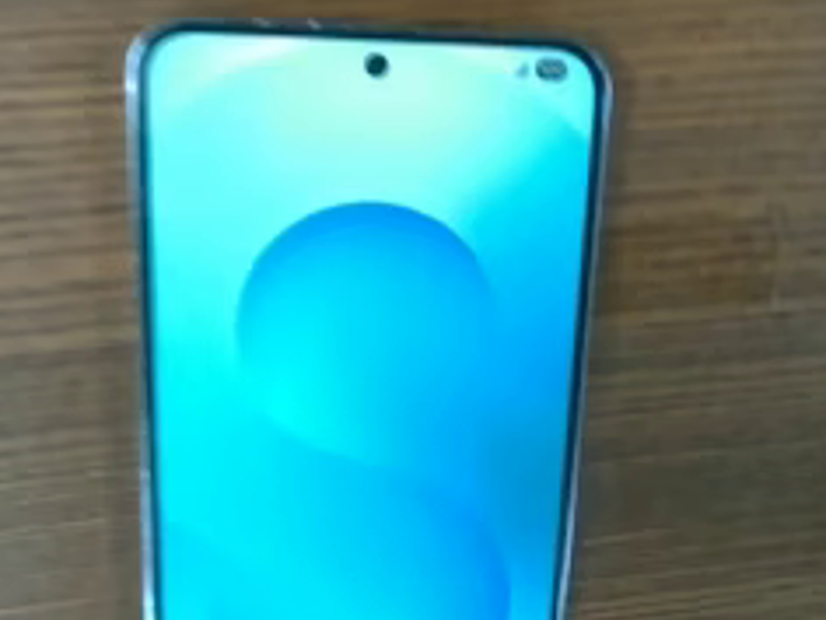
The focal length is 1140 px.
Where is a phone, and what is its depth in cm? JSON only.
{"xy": [362, 159], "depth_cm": 17.1}
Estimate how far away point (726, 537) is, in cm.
21.0
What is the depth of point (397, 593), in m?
0.19
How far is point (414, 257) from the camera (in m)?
0.18
